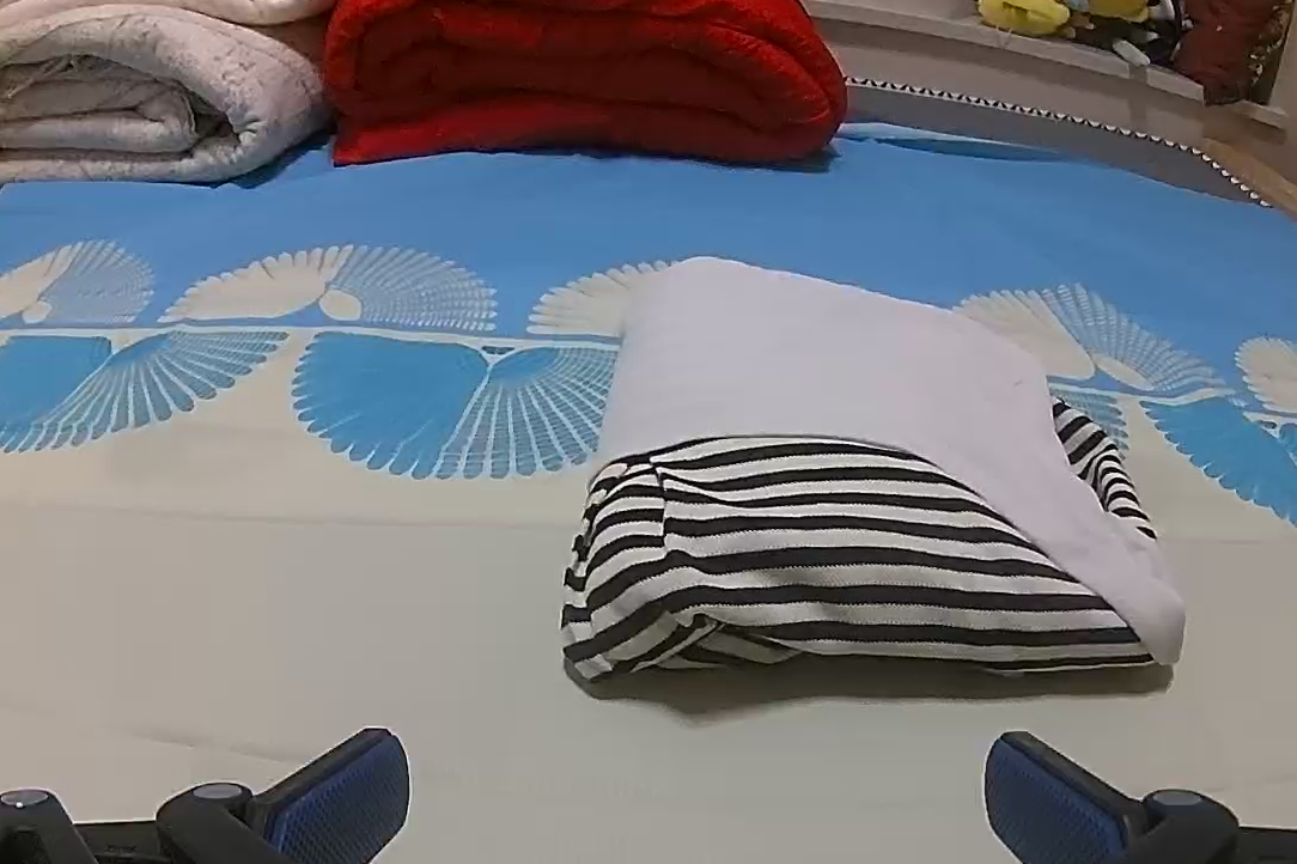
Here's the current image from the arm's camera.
Judging from the image, the black-and-white striped garment is about 21.1 cm long.
The width across the black-and-white striped garment works out to 9.5 cm.
